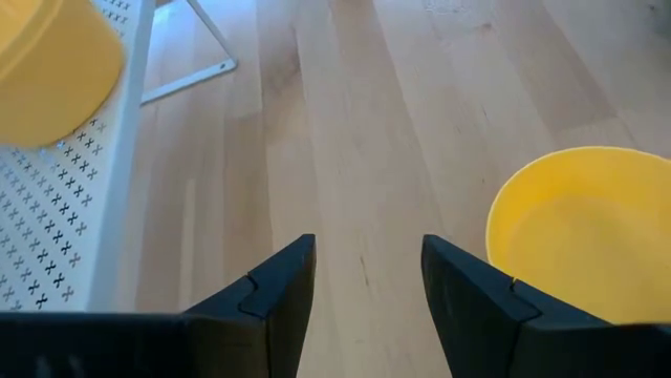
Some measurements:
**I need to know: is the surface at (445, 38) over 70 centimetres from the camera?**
No.

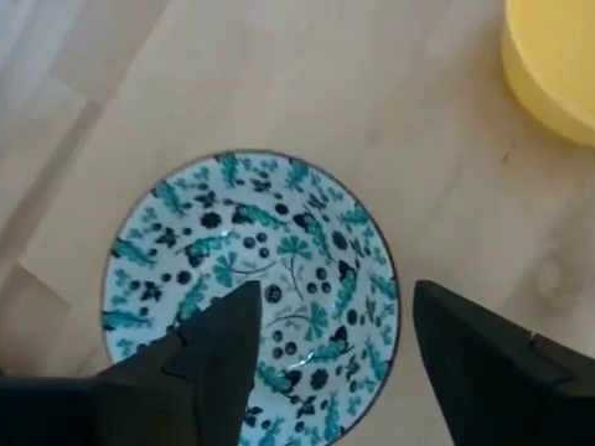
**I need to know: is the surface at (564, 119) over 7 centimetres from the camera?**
Yes.

